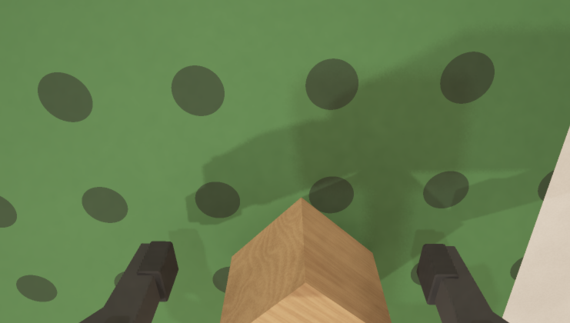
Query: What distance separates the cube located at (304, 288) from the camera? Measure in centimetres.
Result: 11.4 cm
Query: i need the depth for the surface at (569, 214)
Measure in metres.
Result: 0.156 m
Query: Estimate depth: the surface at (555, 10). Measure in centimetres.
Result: 11.5 cm
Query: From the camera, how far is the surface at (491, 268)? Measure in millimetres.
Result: 170 mm
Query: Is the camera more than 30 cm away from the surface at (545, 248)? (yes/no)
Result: no
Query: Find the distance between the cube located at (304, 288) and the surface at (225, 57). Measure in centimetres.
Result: 7.7 cm
